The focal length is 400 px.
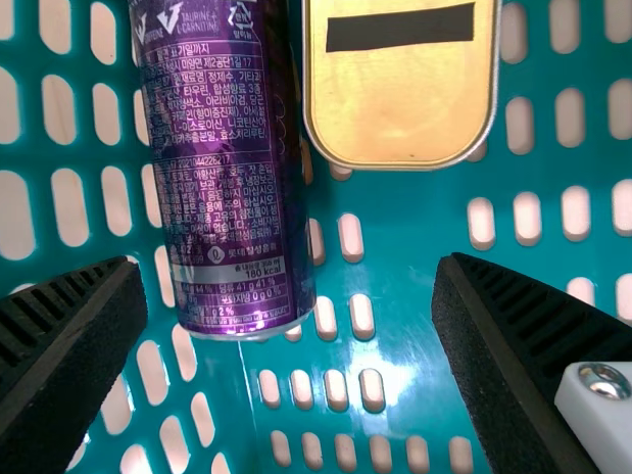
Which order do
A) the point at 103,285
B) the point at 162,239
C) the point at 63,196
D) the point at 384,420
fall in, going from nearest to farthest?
the point at 103,285
the point at 63,196
the point at 162,239
the point at 384,420

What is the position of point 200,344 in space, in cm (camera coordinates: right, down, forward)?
(-5.2, 4.9, 18.1)

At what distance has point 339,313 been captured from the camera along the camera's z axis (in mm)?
187

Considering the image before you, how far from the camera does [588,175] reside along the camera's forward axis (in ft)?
0.504

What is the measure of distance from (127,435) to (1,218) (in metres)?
0.087

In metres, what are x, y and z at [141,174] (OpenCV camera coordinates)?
(-0.068, -0.025, 0.155)

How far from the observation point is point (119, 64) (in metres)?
0.148

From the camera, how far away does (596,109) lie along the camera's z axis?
0.489 feet

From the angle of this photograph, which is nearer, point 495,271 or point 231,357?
point 495,271

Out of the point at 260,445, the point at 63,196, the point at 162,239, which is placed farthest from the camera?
the point at 260,445

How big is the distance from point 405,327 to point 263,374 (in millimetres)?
76

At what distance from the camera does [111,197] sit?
14.3cm

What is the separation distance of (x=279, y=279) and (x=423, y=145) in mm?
67

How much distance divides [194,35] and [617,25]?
15.0 centimetres

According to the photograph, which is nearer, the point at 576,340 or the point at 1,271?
the point at 576,340

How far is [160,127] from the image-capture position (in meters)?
0.135

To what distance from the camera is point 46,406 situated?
72 mm

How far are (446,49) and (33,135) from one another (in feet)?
0.416

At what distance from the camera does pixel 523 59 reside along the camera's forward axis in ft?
0.495

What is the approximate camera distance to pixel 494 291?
97 mm

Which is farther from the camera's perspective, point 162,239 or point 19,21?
point 162,239

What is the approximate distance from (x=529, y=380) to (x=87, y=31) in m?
0.167

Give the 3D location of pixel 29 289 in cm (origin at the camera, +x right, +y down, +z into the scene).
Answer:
(-6.8, 1.2, 9.4)
